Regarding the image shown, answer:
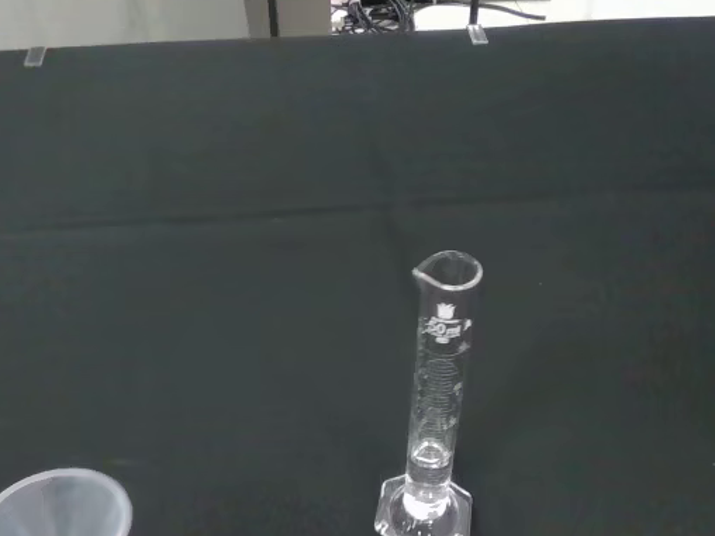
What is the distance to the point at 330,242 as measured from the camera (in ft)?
2.36

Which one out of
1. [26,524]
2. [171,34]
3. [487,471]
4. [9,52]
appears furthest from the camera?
[171,34]

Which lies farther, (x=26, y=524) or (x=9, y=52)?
(x=9, y=52)

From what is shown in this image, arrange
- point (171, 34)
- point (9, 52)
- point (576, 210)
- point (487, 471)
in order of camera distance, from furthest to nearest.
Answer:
point (171, 34)
point (9, 52)
point (576, 210)
point (487, 471)

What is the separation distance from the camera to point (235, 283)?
67.8 cm

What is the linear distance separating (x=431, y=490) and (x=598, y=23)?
0.74 meters

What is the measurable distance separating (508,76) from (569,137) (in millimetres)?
129

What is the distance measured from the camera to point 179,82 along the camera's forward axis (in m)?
0.92

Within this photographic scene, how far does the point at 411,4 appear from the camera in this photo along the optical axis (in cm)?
263.4

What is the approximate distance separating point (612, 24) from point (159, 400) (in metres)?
0.74

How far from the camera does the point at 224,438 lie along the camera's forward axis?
0.56 m

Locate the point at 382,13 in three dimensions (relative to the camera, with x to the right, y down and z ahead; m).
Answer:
(0.073, -0.761, 2.605)

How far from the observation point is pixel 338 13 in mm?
2597

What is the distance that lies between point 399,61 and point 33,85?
1.280 feet

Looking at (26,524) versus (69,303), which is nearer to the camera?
(26,524)

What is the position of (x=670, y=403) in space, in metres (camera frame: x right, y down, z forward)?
(0.214, 0.093, 0.590)

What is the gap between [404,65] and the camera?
95.7cm

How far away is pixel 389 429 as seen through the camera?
568 mm

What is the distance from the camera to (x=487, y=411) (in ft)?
1.91

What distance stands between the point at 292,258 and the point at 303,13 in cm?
165.6

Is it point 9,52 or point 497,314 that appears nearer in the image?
point 497,314

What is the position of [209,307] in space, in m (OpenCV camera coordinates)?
(-0.114, 0.030, 0.656)

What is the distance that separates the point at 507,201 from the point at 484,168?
55 millimetres
